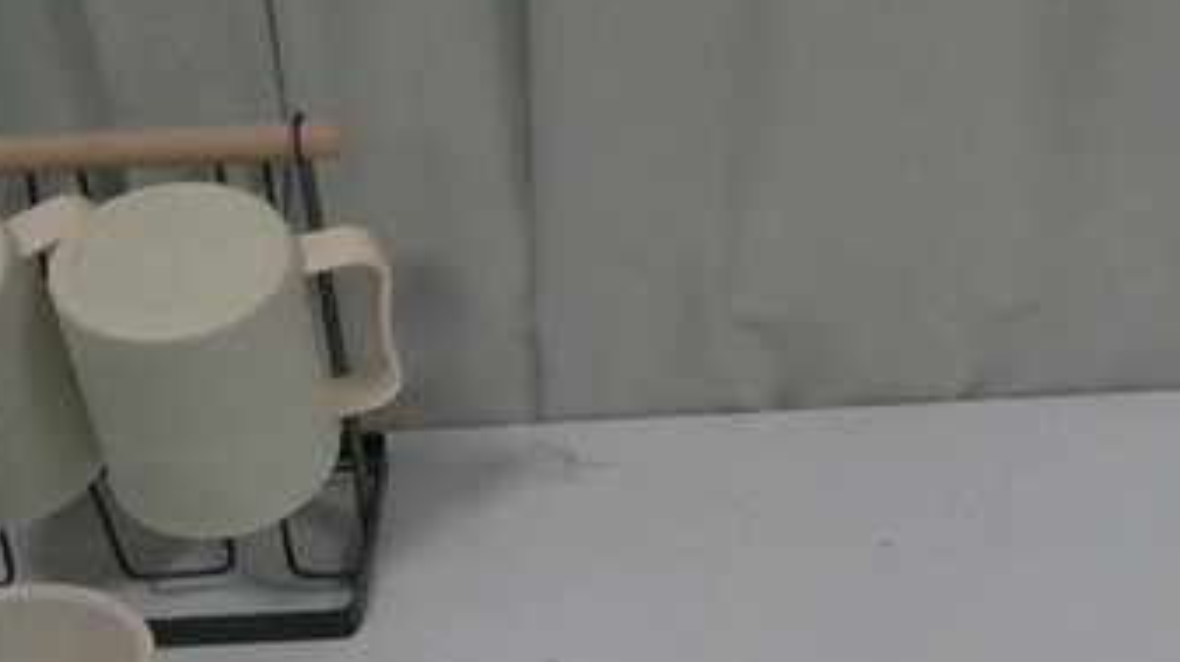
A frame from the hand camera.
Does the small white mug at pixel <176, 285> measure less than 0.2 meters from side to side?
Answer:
yes
